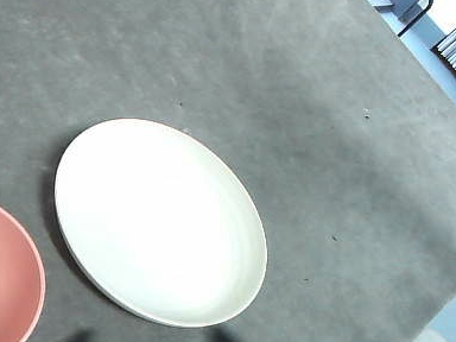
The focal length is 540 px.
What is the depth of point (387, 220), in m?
0.647
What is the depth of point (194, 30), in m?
0.664
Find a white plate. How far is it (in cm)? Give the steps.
Location: (160, 223)
Opposite edges: (75, 139), (244, 308)
Size in pixels = √((244 − 75)² + (308 − 139)²) = 239 px
True size ≈ 19.8 cm
Distance from the camera = focal length × true size / size in pixels = 540 × 19.8 / 239 = 44.7 cm
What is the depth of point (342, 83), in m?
0.773
